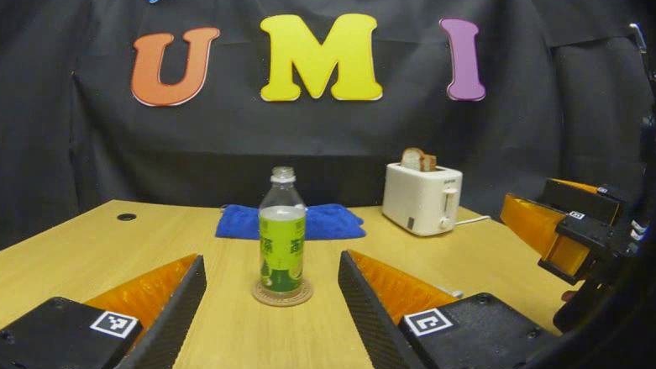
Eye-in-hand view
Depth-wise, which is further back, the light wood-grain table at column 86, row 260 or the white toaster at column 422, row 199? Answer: white toaster
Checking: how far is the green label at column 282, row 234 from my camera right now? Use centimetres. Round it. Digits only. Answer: 31
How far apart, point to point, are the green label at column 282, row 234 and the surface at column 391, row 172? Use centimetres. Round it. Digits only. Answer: 41
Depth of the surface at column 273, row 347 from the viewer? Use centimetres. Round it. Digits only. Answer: 24
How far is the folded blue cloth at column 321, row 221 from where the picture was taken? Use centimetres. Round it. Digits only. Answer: 59
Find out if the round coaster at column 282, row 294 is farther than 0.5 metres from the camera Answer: No.
